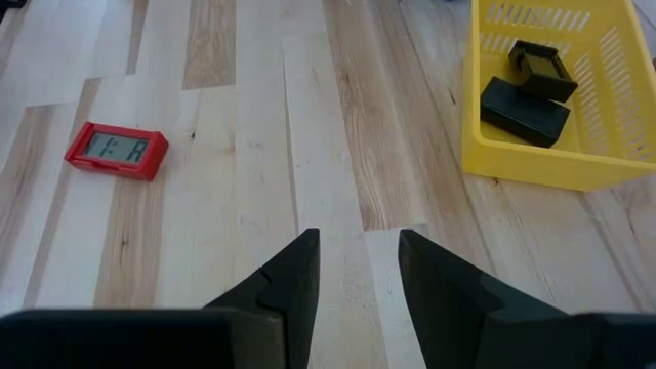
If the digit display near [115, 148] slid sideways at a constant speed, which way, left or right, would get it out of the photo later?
right

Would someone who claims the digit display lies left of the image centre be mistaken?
no

